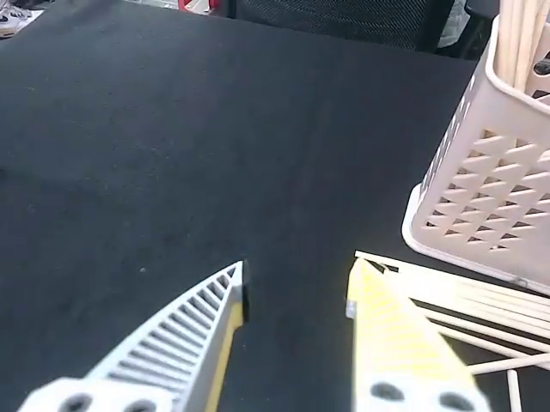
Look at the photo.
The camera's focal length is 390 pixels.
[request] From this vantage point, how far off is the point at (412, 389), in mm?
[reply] about 73 millimeters
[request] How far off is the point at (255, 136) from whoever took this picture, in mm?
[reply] about 347 millimeters
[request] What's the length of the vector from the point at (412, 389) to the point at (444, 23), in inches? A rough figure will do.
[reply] about 26 inches
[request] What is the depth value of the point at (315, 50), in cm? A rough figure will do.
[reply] about 41 centimeters
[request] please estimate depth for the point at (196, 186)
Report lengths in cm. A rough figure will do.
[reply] about 32 centimeters
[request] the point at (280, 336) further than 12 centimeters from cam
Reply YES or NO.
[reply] YES
